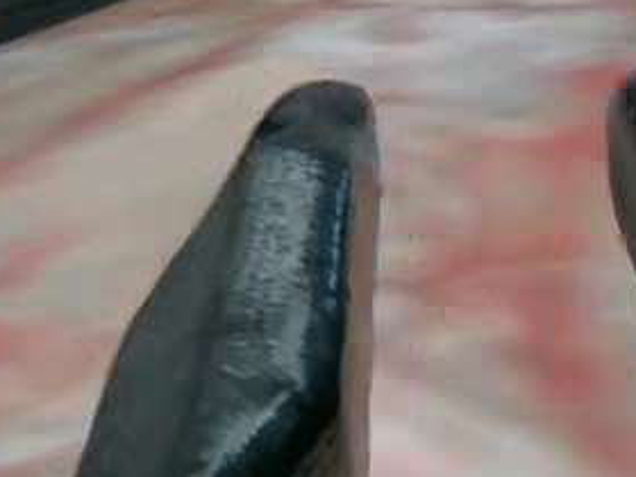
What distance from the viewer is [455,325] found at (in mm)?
300

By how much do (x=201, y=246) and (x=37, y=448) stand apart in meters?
0.229

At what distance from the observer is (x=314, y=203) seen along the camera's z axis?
68 millimetres

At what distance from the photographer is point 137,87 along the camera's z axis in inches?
20.21

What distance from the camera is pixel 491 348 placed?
0.288 meters

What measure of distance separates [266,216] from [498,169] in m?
0.330

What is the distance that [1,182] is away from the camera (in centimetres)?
42.9

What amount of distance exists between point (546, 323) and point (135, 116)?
265mm

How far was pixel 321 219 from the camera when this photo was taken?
67 millimetres

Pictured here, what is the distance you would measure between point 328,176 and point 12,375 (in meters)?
0.261

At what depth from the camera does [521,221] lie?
348 mm

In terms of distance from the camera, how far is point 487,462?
248mm

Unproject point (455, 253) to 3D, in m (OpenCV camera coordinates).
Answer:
(0.050, 0.005, 0.336)

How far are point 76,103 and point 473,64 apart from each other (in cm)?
21.4

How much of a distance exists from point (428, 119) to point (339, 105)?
1.178 feet

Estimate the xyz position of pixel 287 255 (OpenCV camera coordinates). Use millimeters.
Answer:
(-2, 1, 65)

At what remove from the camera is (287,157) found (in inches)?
2.84

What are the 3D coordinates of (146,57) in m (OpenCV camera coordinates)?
(-0.101, -0.108, 0.553)
